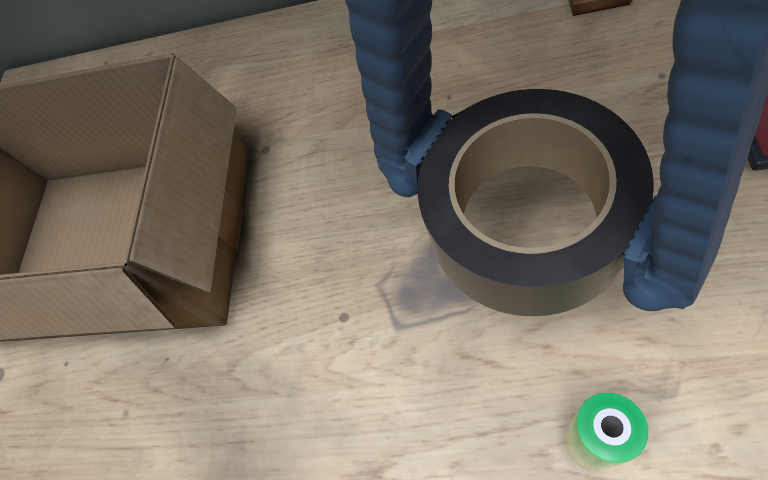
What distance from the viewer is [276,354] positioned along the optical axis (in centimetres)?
45.9

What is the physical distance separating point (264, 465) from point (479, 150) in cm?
29.6

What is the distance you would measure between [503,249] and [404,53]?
0.102 metres

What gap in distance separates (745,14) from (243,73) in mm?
571

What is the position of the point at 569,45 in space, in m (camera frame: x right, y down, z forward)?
(0.183, -0.192, 0.530)

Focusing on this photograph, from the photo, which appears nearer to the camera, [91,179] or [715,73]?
[715,73]

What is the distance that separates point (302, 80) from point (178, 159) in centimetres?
22.1

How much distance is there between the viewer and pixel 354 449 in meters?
0.411

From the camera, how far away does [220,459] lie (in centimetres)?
43.1

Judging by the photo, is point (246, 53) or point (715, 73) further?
point (246, 53)

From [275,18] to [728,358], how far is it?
0.579m

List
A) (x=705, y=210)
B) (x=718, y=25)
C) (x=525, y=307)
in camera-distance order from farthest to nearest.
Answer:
1. (x=525, y=307)
2. (x=705, y=210)
3. (x=718, y=25)

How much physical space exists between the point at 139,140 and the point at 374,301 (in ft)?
0.967

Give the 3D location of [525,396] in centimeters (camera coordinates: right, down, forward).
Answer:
(10.5, 11.7, 40.0)

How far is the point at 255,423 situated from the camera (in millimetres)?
437

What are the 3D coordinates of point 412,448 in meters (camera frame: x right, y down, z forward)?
(0.021, 0.156, 0.402)

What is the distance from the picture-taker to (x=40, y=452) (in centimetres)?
46.9

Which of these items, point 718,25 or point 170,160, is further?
point 170,160

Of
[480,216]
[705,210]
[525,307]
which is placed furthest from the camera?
[480,216]

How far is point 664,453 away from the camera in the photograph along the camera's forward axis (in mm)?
364

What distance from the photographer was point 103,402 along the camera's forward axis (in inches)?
18.76

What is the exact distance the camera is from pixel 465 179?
0.307 m

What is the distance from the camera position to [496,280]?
254 mm
